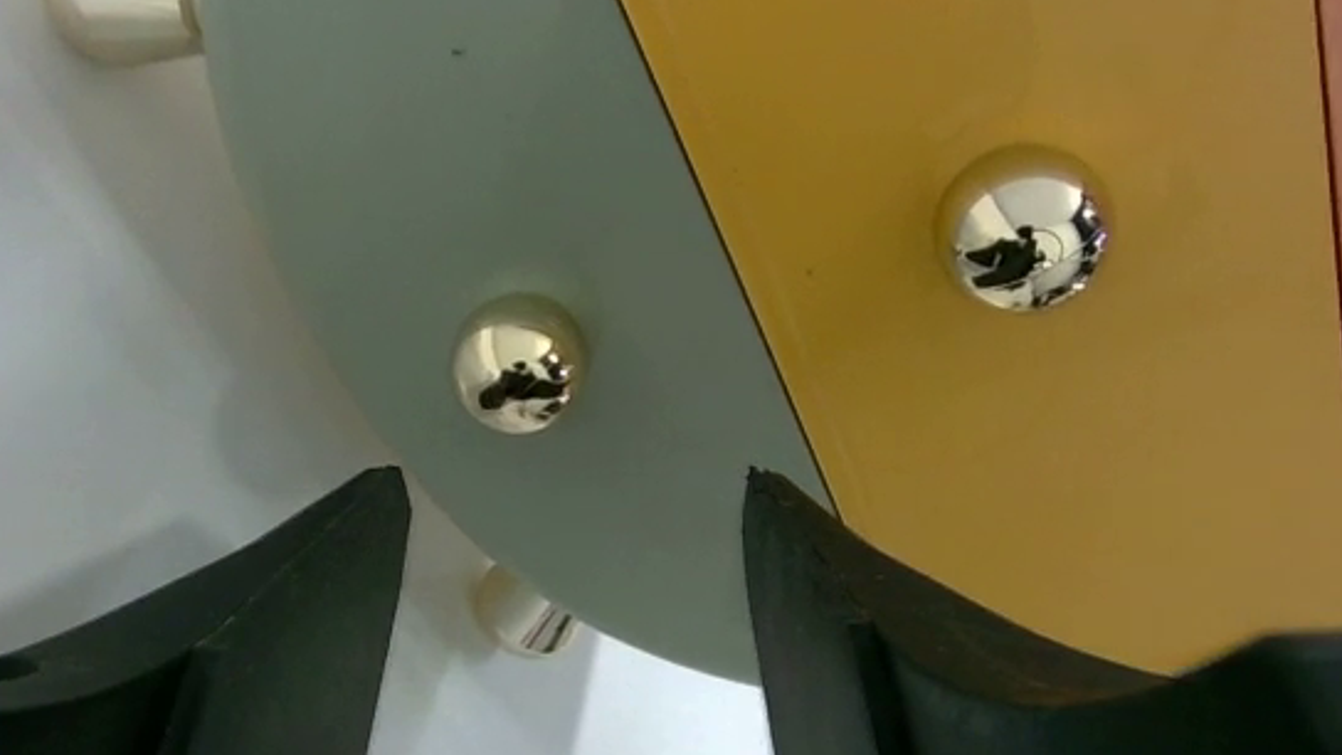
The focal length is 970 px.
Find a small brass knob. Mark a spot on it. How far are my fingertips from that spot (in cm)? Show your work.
Where the fingertips would meet: at (564, 491), depth ≈ 14.9 cm
Small brass knob: at (1025, 233), depth ≈ 12.2 cm
Forward = object depth - fingertip depth = 12.2 - 14.9 = -2.7 cm
Right of the fingertips ≈ 5.9 cm
Down from the fingertips ≈ -3.6 cm
Distance = √(forward² + right² + down²) = √((-2.7)² + 5.9² + (-3.6)²) = 7.4 cm
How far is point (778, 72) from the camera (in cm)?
12.4
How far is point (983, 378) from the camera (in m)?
0.145
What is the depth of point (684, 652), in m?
0.199
